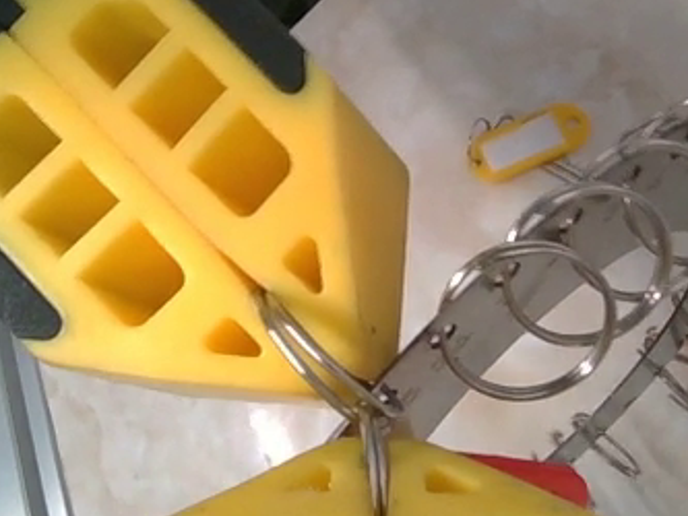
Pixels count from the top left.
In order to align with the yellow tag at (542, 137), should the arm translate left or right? right
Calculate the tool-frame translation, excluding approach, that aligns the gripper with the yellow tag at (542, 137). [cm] right 6.2cm, down 4.8cm
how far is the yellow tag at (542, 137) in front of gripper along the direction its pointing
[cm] 21.7cm
